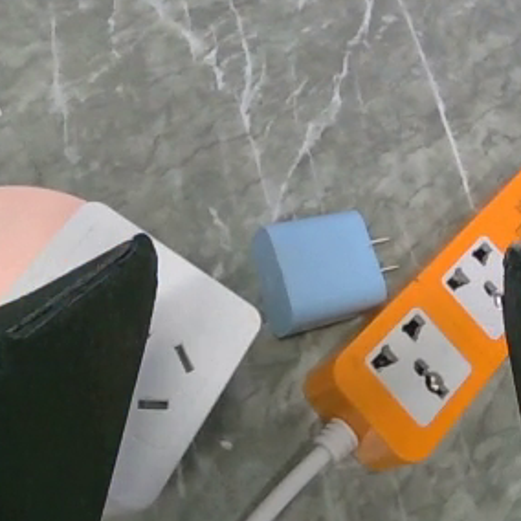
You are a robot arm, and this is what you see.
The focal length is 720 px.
Moving the center of a region of interest from the white square adapter over to the orange power strip, is the horizontal move to the left or right?
(A) right (B) left
A
A vertical line sweeps across the photo from right to left. Which does it reach last, the white square adapter or the orange power strip?
(A) the orange power strip (B) the white square adapter
B
With two side-by-side cameras at this spot, which would have the bigger pixel offset between views: the orange power strip or the white square adapter?
(A) the orange power strip (B) the white square adapter
B
